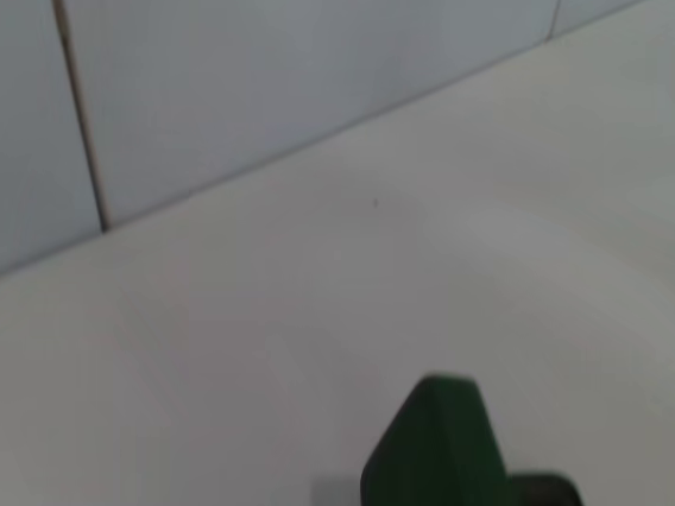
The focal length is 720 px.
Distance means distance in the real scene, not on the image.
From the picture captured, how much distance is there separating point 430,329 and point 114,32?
7.80 inches

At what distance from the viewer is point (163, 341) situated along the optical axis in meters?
0.33

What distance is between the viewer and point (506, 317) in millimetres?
353

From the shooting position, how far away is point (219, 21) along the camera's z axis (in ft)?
1.17

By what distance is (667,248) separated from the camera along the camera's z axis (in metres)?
0.40

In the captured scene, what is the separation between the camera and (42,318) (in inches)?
13.26

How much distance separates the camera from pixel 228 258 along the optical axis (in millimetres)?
376

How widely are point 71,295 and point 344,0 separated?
215 millimetres

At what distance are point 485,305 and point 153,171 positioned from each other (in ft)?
0.61

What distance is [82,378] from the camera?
31.2cm

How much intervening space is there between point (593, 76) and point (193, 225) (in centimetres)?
33.8

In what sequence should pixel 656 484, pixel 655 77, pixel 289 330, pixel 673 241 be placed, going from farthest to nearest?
pixel 655 77
pixel 673 241
pixel 289 330
pixel 656 484

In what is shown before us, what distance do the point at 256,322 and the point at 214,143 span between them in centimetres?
11.6

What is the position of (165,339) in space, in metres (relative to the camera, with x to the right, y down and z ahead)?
(-0.079, 0.040, 0.331)

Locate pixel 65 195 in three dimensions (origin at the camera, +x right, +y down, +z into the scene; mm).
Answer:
(-133, -28, 357)

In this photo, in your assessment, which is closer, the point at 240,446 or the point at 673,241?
the point at 240,446

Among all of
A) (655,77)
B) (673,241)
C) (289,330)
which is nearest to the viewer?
(289,330)

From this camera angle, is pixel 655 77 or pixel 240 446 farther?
pixel 655 77

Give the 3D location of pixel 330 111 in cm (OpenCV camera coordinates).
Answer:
(-0.4, -8.9, 45.3)

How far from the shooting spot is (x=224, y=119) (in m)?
0.40

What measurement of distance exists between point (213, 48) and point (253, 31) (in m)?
0.02

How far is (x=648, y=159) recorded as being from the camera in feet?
1.54
